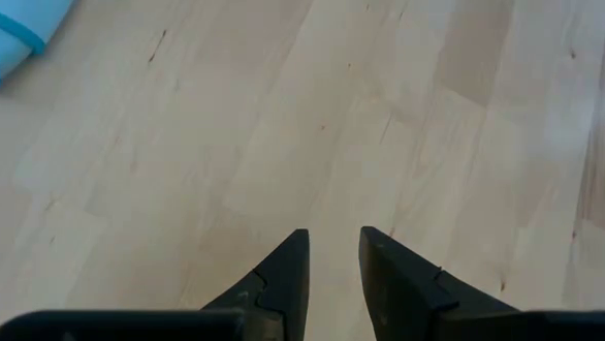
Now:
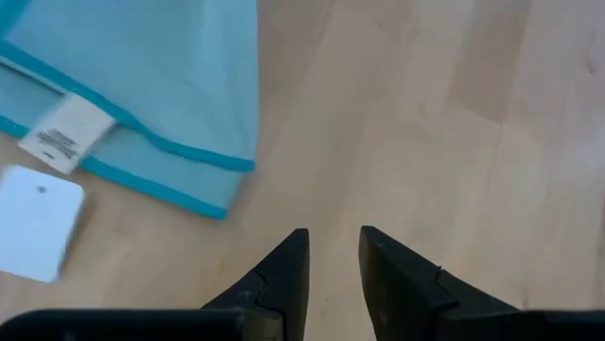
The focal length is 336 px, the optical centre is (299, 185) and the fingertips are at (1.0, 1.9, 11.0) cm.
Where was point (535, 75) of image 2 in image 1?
[519, 61]
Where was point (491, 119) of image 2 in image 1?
[476, 102]
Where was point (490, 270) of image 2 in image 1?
[470, 255]
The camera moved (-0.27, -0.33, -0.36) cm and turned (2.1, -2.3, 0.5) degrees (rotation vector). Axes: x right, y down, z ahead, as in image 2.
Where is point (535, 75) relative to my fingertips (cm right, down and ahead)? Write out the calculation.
Match in image 1: (519, 61)
Lens distortion: small
With the camera's turn undone = (519, 61) rotated by (-2.1, 2.3, -0.5) degrees = (535, 70)
Shift in y = 70 - 75 = -5 px, too small to triangulate
Depth ≈ 25.5 cm
Right of the camera ≈ 18.2 cm
Down from the camera ≈ -8.5 cm
From the fingertips = (right, down, depth) - fingertips = (18.2, -8.5, 25.5) - (1.0, 1.9, 11.0) = (17.2, -10.4, 14.5) cm
If I closed now, would that point be between the fingertips? no
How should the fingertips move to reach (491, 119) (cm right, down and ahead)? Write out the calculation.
Match in image 1: (476, 102)
Lens distortion: small
With the camera's turn undone = (476, 102) rotated by (-2.1, 2.3, -0.5) degrees = (491, 112)
Shift in y = 112 - 119 = -7 px, too small to triangulate
Depth ≈ 23.6 cm
Right of the camera ≈ 13.7 cm
Down from the camera ≈ -4.7 cm
From the fingertips = (right, down, depth) - fingertips = (13.7, -4.7, 23.6) - (1.0, 1.9, 11.0) = (12.7, -6.6, 12.6) cm
If I closed now, would that point be between the fingertips? no
